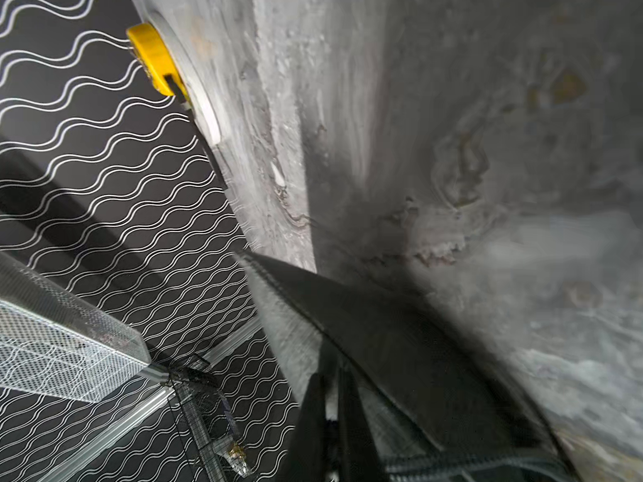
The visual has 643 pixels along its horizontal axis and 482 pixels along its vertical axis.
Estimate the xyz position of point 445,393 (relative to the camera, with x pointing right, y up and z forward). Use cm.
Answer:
(4.6, -5.2, 10.1)

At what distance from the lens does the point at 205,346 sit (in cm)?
99.3

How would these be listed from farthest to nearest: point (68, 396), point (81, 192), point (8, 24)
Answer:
point (68, 396) > point (81, 192) > point (8, 24)

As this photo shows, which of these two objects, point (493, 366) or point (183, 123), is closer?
point (493, 366)

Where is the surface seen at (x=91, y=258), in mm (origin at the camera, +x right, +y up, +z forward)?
(-442, -31, 567)

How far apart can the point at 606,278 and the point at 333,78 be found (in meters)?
0.10

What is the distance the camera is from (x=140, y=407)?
0.94 meters

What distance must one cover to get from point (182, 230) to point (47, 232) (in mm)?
210

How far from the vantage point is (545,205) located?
6.0cm

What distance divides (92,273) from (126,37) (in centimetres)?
42.2

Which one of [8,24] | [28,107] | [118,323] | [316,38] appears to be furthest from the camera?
[118,323]

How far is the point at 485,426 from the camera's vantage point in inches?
3.90

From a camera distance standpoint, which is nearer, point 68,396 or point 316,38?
point 316,38

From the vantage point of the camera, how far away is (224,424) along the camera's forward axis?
91.3 centimetres

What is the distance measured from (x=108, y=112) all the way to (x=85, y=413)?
0.81 metres

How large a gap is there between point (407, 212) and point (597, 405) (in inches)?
3.02

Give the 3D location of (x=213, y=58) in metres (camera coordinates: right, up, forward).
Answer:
(-0.077, 0.122, 0.201)

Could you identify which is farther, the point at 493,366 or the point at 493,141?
the point at 493,366

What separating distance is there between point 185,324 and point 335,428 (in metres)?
0.91

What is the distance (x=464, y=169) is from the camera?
0.07 meters

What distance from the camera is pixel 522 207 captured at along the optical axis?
65 mm

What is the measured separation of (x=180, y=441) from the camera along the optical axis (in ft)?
2.96

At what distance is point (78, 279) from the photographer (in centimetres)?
58.2
